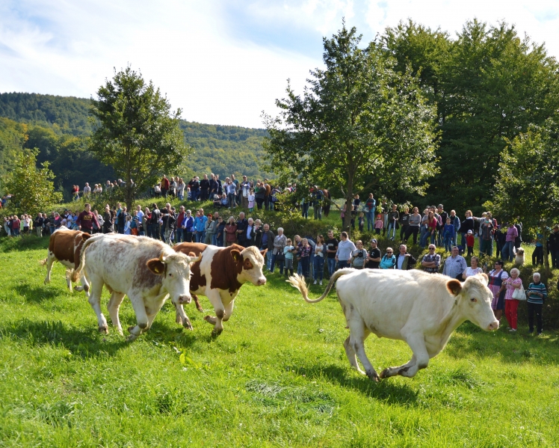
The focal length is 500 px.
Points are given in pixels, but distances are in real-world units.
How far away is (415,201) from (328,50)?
1346 centimetres

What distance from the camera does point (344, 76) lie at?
973 inches

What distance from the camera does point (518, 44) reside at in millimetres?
35031

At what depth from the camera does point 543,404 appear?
873 centimetres

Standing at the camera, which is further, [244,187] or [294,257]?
[244,187]

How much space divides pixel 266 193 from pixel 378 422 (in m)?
23.0

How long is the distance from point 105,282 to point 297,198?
1621cm

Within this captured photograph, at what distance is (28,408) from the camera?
19.1 feet

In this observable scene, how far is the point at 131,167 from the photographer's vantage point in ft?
117

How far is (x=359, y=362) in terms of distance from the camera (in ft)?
34.0

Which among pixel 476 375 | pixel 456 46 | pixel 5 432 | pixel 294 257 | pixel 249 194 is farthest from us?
pixel 456 46

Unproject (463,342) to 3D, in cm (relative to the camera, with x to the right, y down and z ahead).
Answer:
(549, 354, 1477)

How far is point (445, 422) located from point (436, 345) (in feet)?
6.18

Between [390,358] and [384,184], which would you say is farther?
[384,184]

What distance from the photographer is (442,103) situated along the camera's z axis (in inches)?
1433

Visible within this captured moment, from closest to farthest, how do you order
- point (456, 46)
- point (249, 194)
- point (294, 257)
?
point (294, 257) → point (249, 194) → point (456, 46)

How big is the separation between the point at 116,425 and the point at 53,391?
124 centimetres

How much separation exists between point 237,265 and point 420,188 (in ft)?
57.7

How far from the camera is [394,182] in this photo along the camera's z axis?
2512 cm

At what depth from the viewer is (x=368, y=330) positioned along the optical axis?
9.28 metres

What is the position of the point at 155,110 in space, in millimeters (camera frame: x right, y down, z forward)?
(-8746, -8032, 35031)

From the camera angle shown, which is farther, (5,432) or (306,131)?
(306,131)

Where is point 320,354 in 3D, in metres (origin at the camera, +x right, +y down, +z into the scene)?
(0.81, 2.58, 9.84)
